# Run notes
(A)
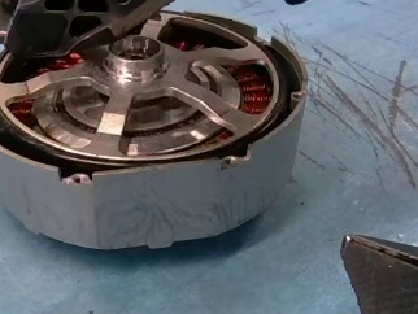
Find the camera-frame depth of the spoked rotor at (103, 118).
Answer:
13.4cm
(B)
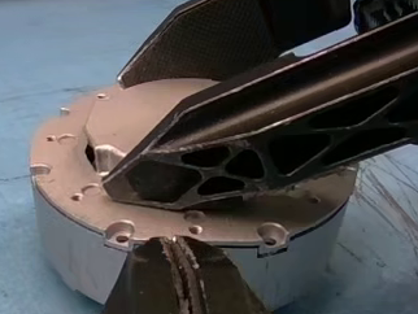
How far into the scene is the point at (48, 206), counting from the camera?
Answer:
12.7cm
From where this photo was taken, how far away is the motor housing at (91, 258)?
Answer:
12.4cm
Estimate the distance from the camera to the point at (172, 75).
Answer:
17.0cm
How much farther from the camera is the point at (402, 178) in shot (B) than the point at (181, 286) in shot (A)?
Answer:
9.5cm
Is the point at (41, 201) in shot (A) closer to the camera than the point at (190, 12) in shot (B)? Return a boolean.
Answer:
True
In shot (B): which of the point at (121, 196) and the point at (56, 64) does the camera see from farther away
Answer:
The point at (56, 64)
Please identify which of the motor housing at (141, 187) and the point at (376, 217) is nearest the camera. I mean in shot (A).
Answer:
The motor housing at (141, 187)
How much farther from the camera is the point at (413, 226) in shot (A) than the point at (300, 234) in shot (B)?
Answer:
2.8cm
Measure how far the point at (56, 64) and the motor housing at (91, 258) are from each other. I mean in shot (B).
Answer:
22.8cm
